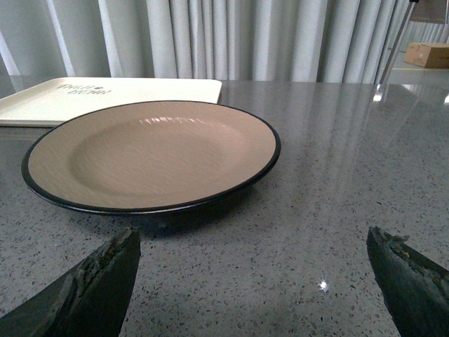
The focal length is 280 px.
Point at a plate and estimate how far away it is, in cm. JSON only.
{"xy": [164, 156], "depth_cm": 29.2}
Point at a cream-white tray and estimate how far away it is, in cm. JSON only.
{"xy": [57, 101], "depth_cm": 51.8}
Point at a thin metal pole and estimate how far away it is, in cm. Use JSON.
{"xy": [387, 71], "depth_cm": 66.5}
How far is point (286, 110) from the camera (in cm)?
49.1
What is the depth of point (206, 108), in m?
0.334
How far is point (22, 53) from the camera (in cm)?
69.6
